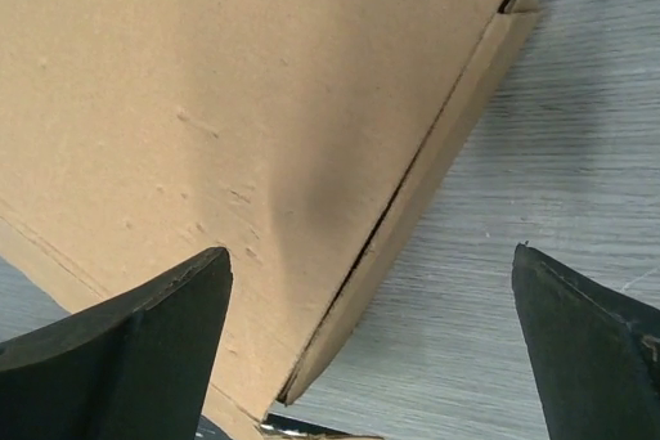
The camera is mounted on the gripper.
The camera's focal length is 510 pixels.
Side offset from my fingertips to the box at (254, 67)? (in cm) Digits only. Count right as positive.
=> -3.6
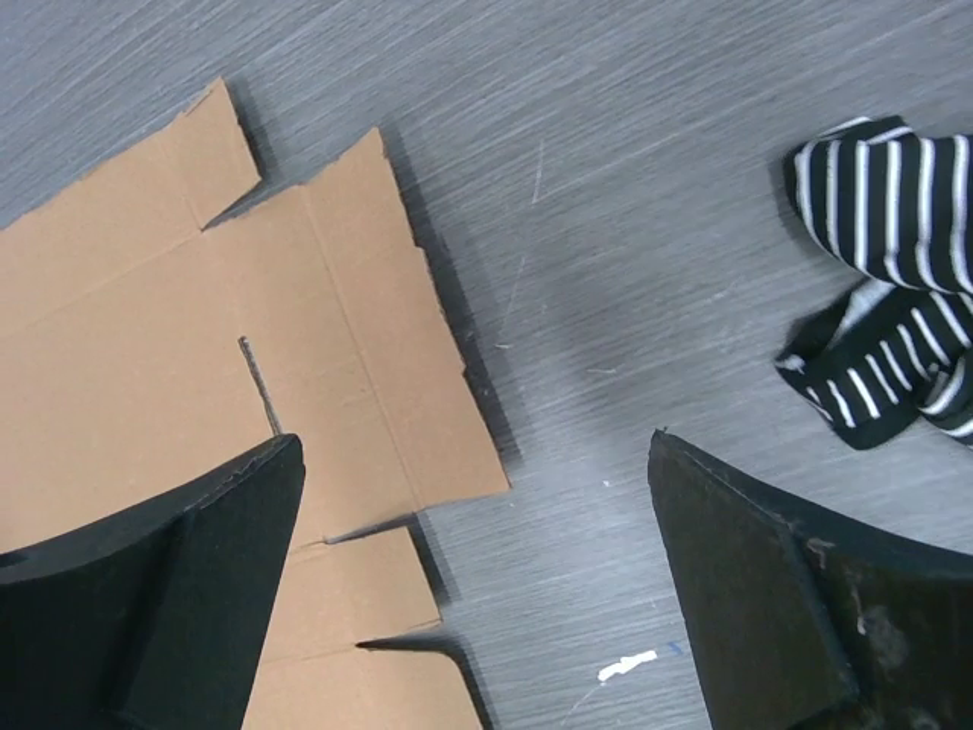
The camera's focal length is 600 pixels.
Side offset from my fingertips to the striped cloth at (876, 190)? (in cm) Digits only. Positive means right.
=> +14.4
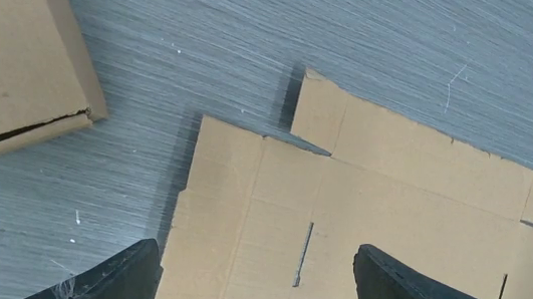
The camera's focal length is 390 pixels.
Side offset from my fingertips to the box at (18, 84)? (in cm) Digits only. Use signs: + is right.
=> -12.9
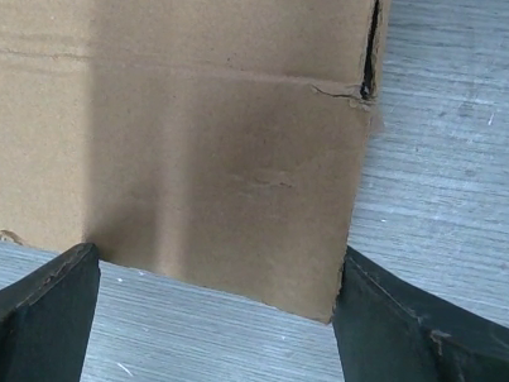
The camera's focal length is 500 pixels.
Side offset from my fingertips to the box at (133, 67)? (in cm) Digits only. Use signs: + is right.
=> -1.8
